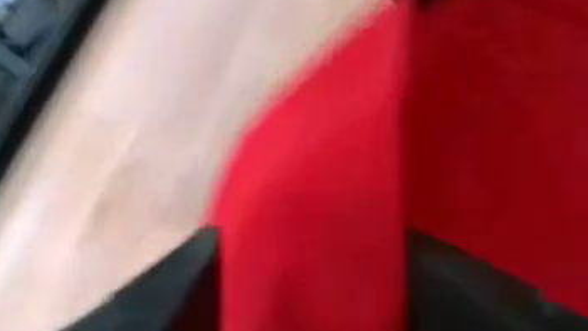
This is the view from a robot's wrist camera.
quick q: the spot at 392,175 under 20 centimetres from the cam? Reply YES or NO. YES.
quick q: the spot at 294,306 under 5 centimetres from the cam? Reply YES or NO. NO.
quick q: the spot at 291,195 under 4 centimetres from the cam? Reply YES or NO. NO.
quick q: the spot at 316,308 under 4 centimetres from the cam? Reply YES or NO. NO.
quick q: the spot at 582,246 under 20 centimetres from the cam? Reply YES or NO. YES.
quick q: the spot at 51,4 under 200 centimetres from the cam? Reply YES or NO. NO.
